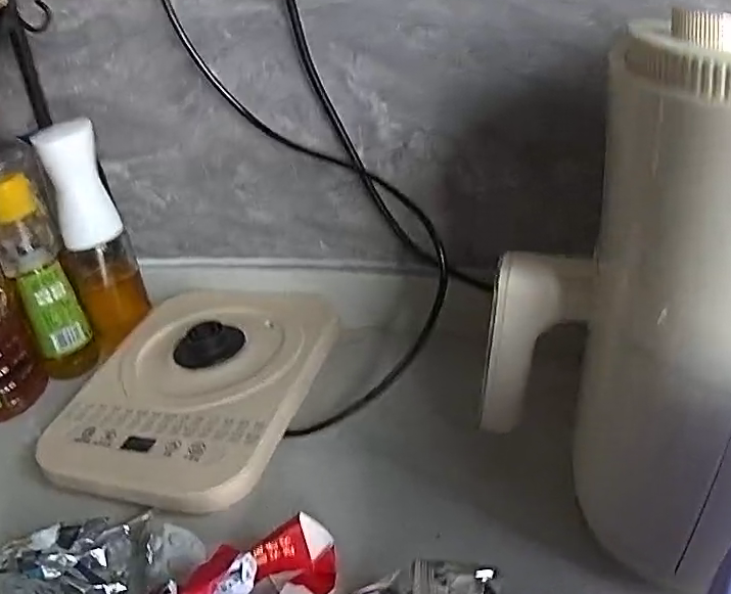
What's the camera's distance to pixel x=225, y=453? 362 mm
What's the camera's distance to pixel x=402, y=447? 392 mm
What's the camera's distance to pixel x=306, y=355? 444 mm
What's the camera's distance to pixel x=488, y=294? 474 mm
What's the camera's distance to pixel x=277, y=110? 458 mm
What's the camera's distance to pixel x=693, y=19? 224 mm
